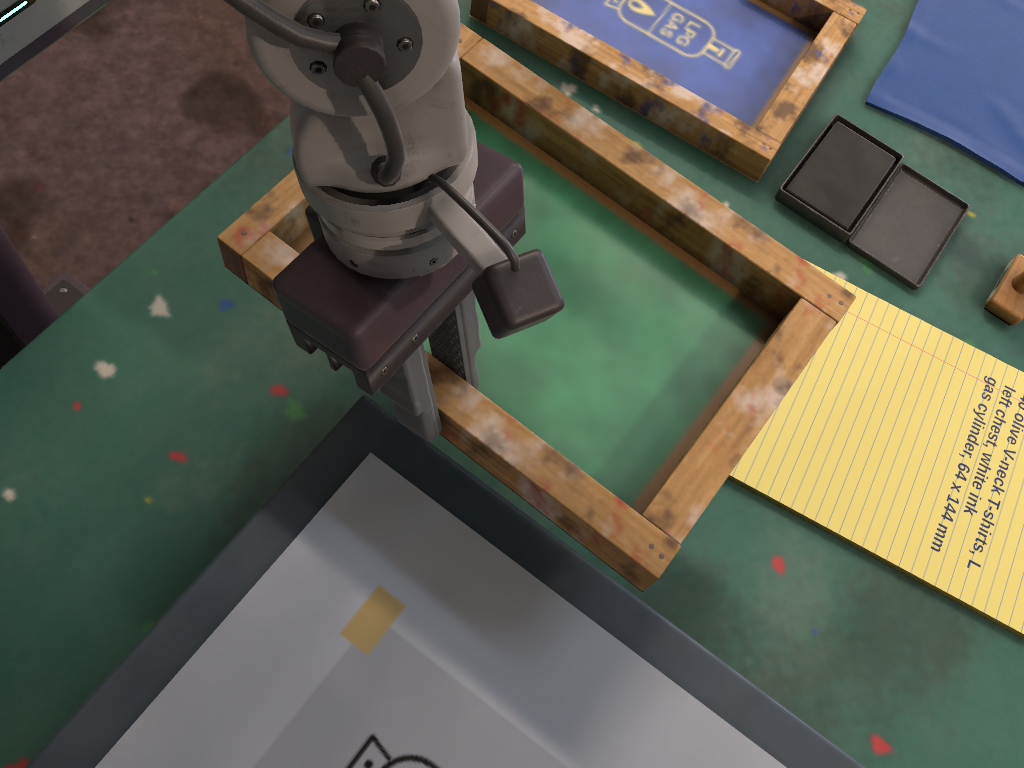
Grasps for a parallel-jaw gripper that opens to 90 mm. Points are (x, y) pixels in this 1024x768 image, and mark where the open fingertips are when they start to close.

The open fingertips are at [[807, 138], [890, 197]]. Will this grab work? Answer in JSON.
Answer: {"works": true}

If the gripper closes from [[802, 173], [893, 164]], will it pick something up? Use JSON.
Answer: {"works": false, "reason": "too_narrow"}

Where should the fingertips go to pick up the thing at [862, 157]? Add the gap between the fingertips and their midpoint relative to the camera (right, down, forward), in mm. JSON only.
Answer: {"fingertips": [[794, 159], [875, 223]], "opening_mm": 90, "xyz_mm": [284, -170, 847]}

